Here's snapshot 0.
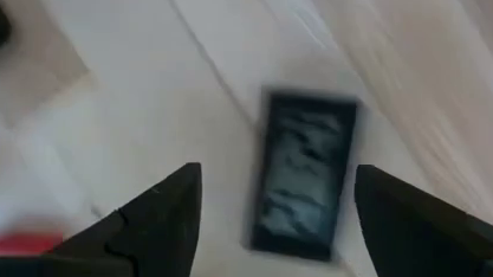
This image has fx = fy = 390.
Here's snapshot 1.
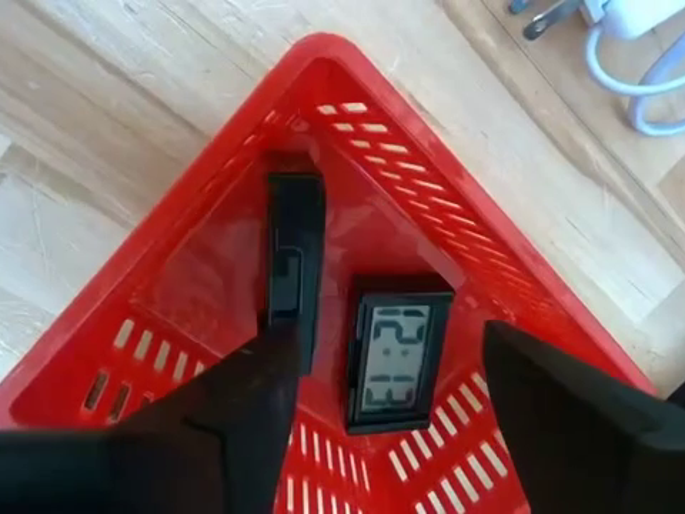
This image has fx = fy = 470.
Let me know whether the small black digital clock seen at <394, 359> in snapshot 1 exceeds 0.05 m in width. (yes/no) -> no
